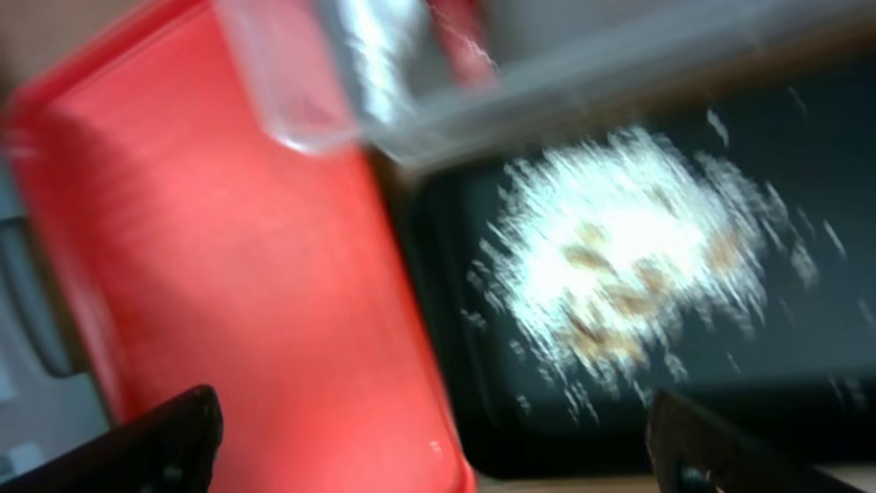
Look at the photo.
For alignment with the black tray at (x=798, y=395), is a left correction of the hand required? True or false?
False.
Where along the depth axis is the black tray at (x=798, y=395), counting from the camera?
Roughly 9.3 inches.
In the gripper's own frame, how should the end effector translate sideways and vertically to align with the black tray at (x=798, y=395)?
Right 7.7 inches; down 3.9 inches.
